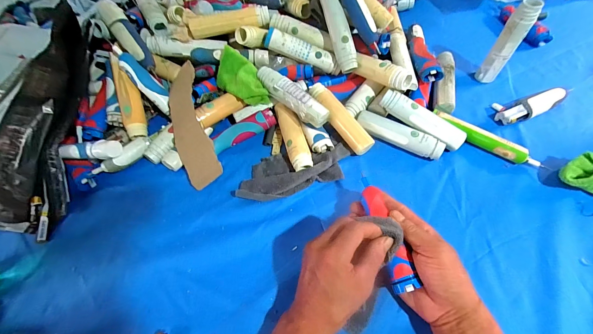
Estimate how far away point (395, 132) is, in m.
0.423
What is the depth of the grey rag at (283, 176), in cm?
42.6
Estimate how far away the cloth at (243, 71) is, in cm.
46.1
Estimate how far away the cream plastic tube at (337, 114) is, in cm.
44.4
